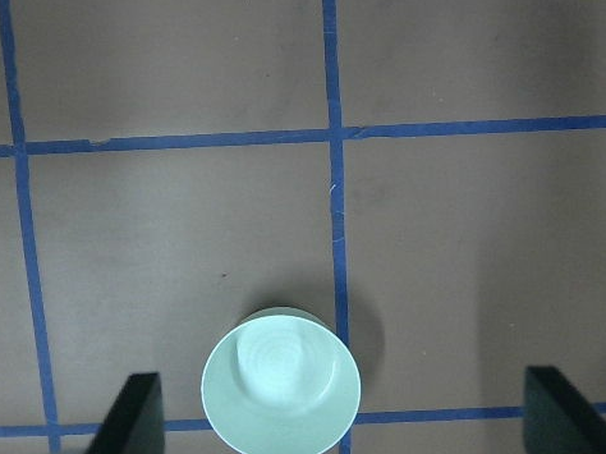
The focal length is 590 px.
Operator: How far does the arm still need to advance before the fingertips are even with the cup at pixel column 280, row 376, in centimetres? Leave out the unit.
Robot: 31.2
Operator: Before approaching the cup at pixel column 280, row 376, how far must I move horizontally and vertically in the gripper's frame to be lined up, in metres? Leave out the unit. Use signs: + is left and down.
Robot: (0.027, 0.144)
